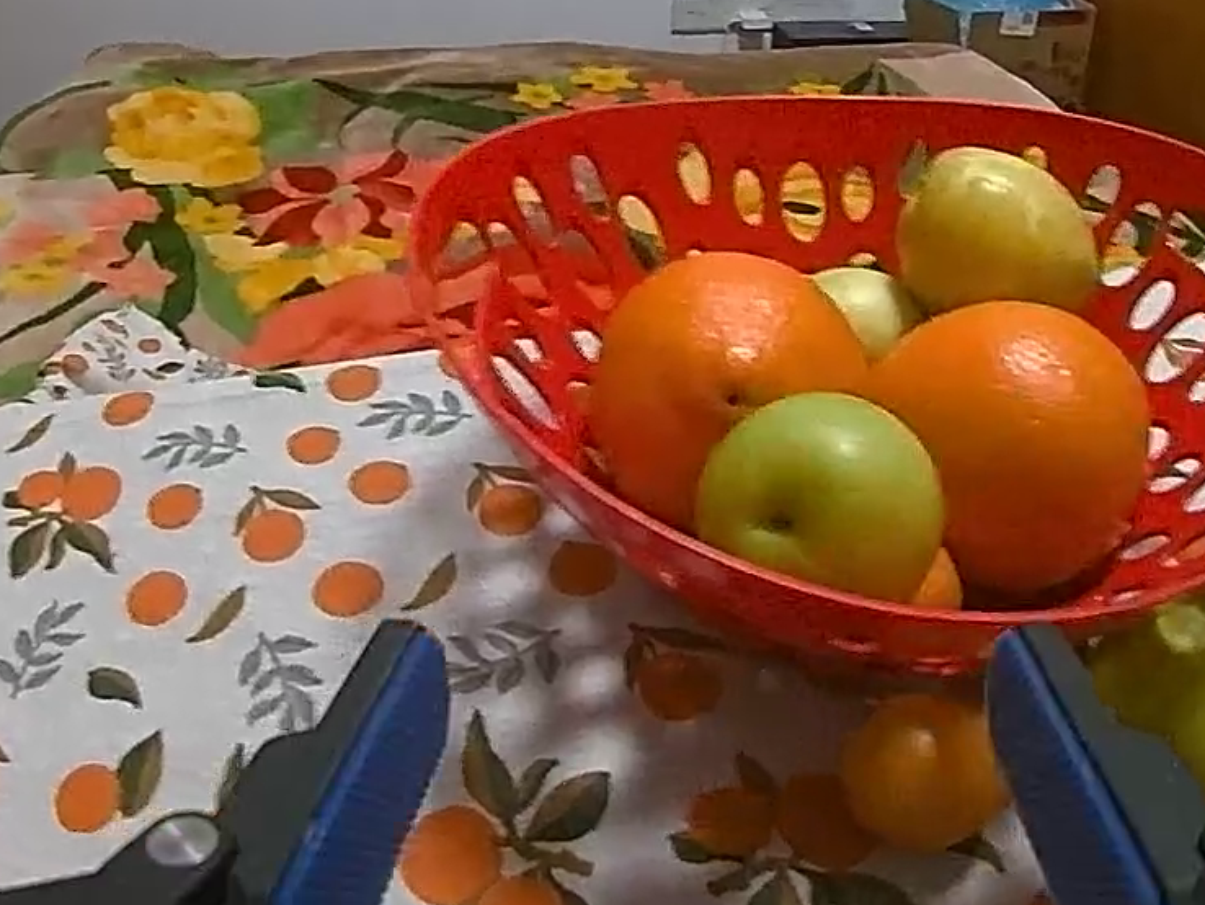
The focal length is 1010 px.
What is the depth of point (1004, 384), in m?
0.247
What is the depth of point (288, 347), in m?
0.809
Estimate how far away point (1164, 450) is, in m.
0.277
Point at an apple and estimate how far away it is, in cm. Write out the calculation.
Pixel: (815, 492)
Opposite edges: (711, 453), (943, 522)
Apparent size = √((943 − 711)² + (522 − 453)²) = 242 px
True size ≈ 5.0 cm
Distance = focal length × true size ÷ apparent size = 1010 × 5.0 ÷ 242 = 20.9 cm
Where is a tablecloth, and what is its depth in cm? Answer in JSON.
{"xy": [340, 600], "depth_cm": 26.8}
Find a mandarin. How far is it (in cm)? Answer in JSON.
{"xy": [923, 771], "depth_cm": 20.3}
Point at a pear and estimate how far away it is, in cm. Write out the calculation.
Pixel: (995, 232)
Opposite edges: (895, 233), (1091, 226)
Apparent size = √((1091 − 895)² + (233 − 226)²) = 196 px
True size ≈ 6.1 cm
Distance = focal length × true size ÷ apparent size = 1010 × 6.1 ÷ 196 = 31.4 cm
